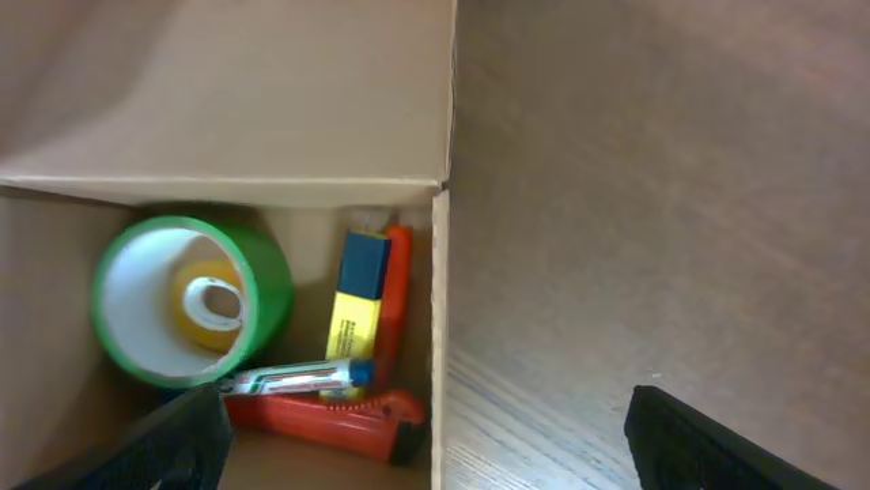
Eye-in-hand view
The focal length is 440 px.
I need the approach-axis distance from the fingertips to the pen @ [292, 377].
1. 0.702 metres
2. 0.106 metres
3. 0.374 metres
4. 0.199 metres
2
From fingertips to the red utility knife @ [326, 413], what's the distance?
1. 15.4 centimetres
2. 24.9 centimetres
1
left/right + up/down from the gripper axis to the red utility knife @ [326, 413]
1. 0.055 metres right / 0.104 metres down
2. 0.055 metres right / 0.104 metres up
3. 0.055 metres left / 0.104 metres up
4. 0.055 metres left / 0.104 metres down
4
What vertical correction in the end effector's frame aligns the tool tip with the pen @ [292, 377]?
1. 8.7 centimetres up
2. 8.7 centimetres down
2
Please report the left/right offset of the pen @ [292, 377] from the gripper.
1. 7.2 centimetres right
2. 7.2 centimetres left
2
